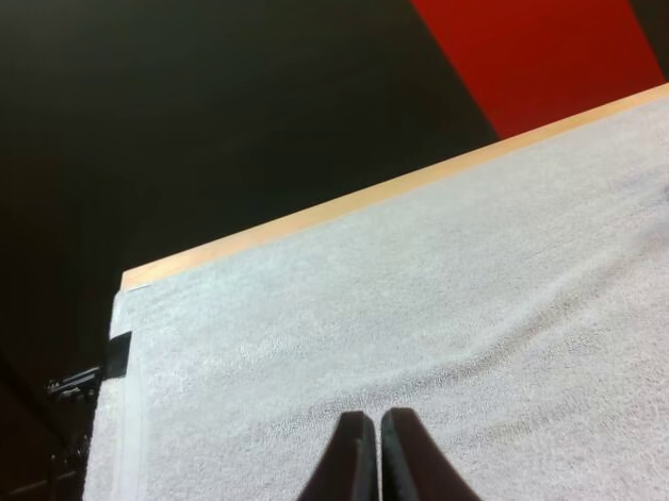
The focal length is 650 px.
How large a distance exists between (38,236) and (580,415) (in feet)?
2.896

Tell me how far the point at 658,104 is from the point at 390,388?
1.644 feet

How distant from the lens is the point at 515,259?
24.24 inches

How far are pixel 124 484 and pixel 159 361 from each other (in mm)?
143

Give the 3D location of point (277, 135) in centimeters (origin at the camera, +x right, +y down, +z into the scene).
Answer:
(-9.0, -18.2, 103.4)

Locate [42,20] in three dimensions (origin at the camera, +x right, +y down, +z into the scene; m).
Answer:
(-0.395, -0.311, 0.896)

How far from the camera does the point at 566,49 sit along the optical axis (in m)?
1.077

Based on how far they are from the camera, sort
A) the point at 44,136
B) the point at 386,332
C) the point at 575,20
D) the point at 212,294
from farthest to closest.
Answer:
1. the point at 575,20
2. the point at 44,136
3. the point at 212,294
4. the point at 386,332

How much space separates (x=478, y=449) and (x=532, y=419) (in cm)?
4.5

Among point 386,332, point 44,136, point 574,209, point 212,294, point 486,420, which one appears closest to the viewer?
point 486,420

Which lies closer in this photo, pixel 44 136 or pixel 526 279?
pixel 526 279

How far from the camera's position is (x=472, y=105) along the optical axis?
109.1cm

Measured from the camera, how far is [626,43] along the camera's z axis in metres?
1.094

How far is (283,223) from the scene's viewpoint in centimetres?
80.2

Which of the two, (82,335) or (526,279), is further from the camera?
(82,335)

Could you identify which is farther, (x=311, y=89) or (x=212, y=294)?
(x=311, y=89)

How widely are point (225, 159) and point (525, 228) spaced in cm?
54.2

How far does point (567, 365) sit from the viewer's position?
49.7cm

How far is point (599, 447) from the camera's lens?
17.07 inches

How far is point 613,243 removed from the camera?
0.593m

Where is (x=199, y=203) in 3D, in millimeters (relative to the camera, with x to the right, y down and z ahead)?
(-217, -76, 1056)

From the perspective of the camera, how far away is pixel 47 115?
0.957 meters

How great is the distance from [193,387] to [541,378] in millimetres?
310
